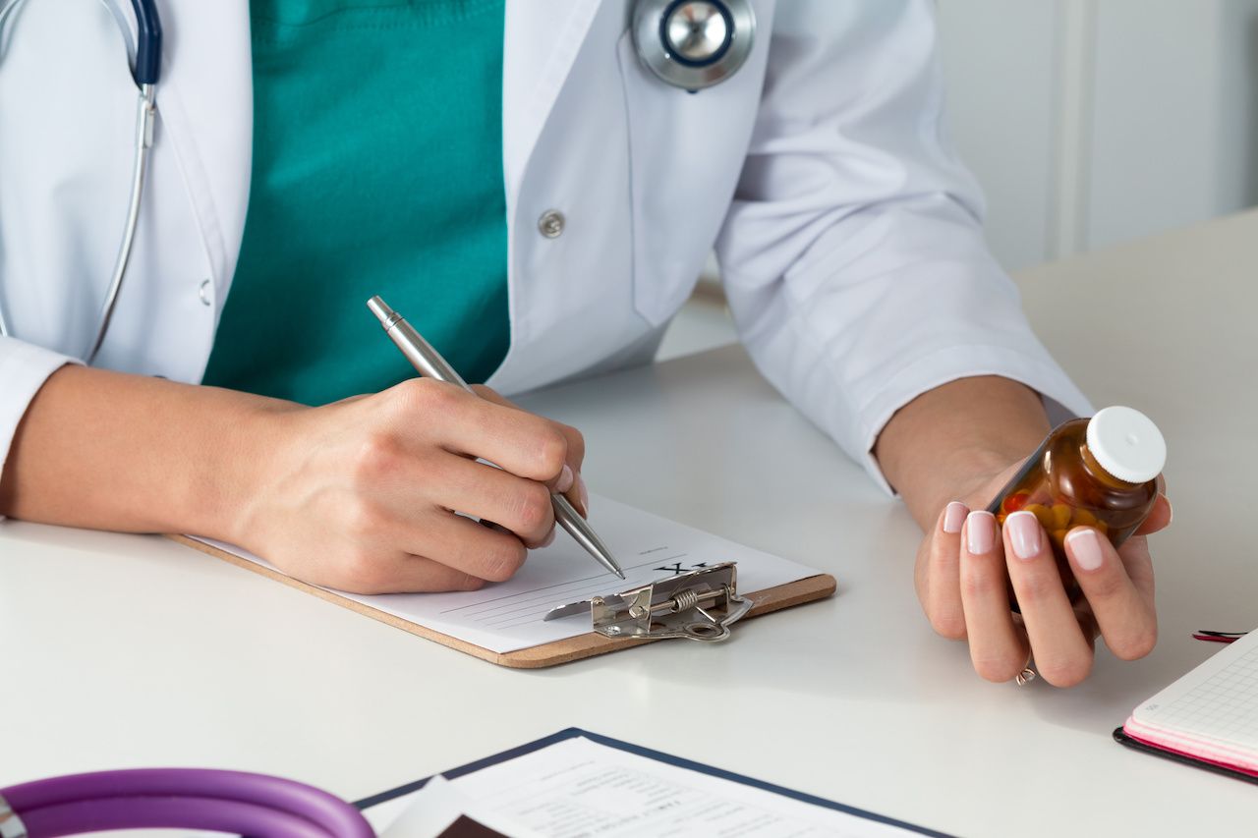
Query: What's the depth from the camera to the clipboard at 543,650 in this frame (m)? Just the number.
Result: 0.724
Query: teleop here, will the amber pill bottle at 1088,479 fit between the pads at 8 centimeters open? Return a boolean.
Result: true
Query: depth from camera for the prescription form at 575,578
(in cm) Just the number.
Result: 79.0
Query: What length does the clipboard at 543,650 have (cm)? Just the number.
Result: 22.1
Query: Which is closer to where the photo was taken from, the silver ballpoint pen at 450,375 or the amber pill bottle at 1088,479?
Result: amber pill bottle
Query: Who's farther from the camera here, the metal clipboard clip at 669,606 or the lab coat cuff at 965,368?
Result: lab coat cuff
